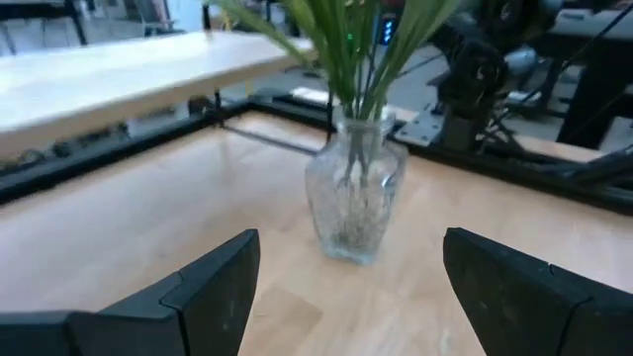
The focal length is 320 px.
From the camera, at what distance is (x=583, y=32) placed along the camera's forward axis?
56.4 cm

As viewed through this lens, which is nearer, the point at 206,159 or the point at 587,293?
the point at 587,293

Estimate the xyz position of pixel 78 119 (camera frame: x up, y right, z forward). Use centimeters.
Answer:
(3.1, -12.2, 16.1)

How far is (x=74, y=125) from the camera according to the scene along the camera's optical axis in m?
0.160

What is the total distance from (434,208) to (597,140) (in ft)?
1.673

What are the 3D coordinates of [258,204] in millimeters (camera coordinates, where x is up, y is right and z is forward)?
(-25, -64, 341)

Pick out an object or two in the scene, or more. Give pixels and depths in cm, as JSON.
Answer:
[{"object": "vase", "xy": [353, 199], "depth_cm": 22.9}]

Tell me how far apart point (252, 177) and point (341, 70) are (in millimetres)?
231

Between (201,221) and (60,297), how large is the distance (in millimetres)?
120

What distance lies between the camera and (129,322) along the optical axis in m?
0.045

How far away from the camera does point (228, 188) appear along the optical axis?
365 mm

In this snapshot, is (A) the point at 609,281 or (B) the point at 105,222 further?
(B) the point at 105,222

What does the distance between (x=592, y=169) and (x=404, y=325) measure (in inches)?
11.63

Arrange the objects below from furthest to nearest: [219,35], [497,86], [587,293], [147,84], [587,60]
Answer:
[587,60]
[219,35]
[497,86]
[147,84]
[587,293]

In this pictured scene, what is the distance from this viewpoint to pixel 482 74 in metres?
0.355

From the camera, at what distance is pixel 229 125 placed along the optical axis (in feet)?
1.699

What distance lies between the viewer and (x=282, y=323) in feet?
0.730

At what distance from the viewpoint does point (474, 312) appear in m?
0.088
